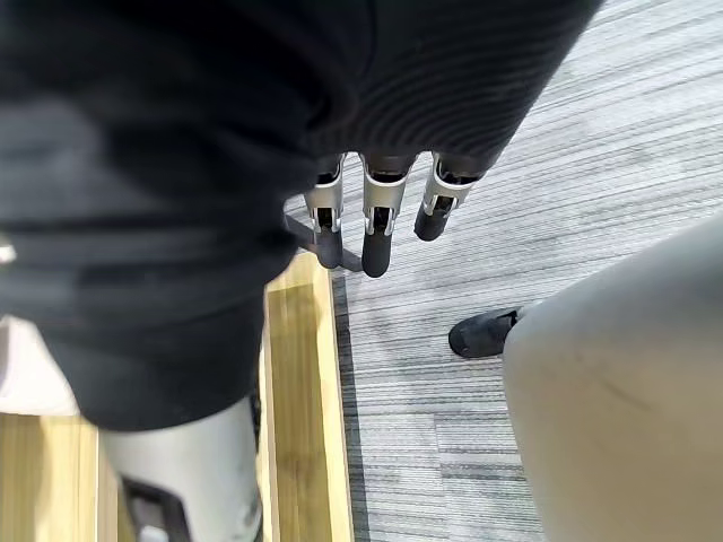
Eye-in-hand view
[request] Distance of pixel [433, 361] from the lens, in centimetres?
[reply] 55.5
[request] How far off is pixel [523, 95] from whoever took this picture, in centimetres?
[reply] 6.5
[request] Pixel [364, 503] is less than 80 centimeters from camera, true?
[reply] Yes
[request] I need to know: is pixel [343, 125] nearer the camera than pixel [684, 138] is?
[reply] Yes
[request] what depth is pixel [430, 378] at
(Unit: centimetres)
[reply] 55.3
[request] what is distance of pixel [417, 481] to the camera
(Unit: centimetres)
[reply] 54.3
